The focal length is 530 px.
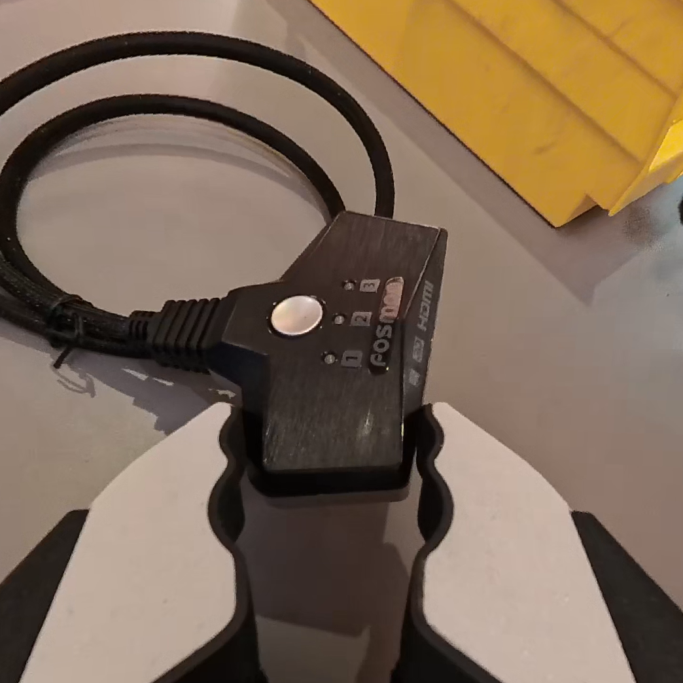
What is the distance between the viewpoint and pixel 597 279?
0.287 meters

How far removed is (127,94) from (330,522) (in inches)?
8.73

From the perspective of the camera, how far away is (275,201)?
25.6 centimetres

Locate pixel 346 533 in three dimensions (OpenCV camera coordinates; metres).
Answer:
(0.002, 0.065, 0.168)

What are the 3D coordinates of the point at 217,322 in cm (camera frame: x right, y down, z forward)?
(-3.5, -0.4, 15.4)

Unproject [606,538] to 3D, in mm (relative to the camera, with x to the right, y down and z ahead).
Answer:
(43, 32, 82)

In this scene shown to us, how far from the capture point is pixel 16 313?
177 millimetres

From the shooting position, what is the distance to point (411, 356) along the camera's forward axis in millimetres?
140

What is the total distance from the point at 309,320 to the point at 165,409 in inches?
2.64

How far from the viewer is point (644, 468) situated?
21.9 cm

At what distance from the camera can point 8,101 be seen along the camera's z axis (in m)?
0.219

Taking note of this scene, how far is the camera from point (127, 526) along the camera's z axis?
0.272ft

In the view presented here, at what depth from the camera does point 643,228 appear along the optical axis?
327mm

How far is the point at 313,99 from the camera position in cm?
31.2
